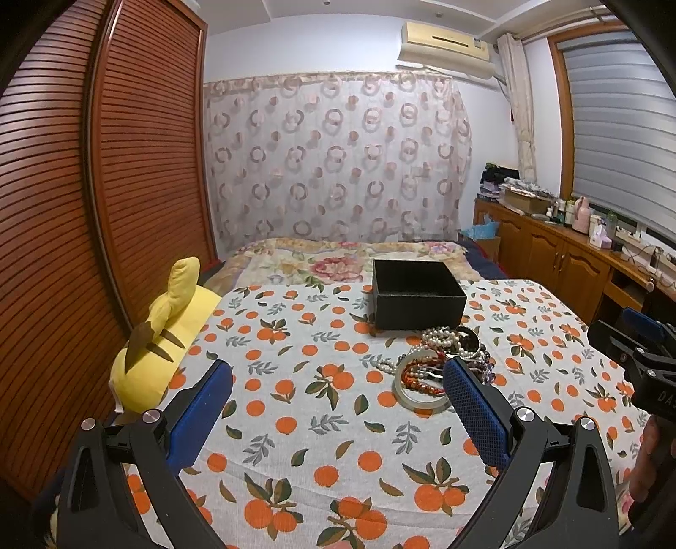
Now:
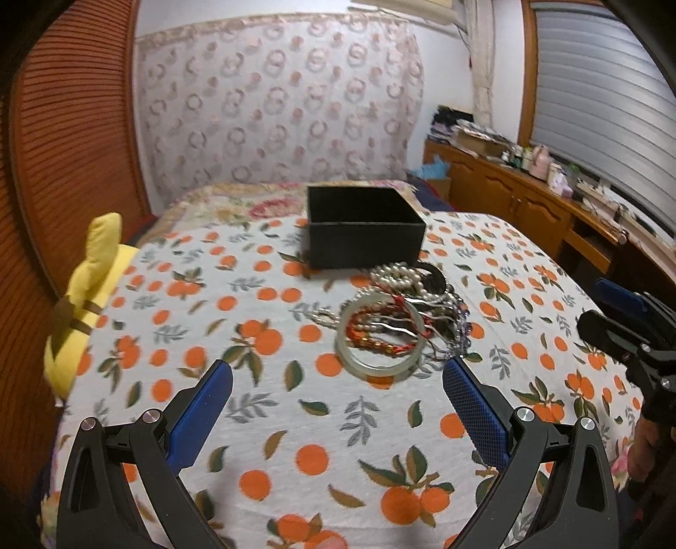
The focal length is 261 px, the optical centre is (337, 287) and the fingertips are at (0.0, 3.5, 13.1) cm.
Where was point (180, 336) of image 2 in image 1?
[271, 370]
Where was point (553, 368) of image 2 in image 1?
[562, 410]
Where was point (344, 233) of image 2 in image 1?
[403, 302]
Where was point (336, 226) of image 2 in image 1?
[397, 297]
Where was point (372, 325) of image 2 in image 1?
[420, 373]
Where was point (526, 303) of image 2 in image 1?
[546, 358]
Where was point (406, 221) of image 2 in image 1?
[451, 294]
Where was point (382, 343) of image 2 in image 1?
[427, 386]
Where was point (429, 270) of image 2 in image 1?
[467, 332]
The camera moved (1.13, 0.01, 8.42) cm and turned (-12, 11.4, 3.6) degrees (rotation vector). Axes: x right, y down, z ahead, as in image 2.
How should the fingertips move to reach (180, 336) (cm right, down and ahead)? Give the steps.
Match in image 1: (271, 370)
Lens distortion: too large to triangulate
Estimated depth ≈ 20.5 cm
Right of the camera ≈ -14.5 cm
Down from the camera ≈ 4.5 cm
From the fingertips = (right, down, depth) - fingertips = (-14.5, 4.5, 20.5) - (0.0, 3.5, 13.1) = (-14.5, 1.0, 7.4) cm
Would closing now pinch that exact spot? no
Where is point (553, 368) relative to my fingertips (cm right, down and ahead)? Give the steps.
Match in image 1: (562, 410)
Lens distortion: too large to triangulate
Estimated depth ≈ 18.5 cm
Right of the camera ≈ 21.7 cm
Down from the camera ≈ 8.2 cm
From the fingertips = (right, down, depth) - fingertips = (21.7, 8.2, 18.5) - (0.0, 3.5, 13.1) = (21.7, 4.7, 5.4) cm
Would closing now pinch that exact spot? no
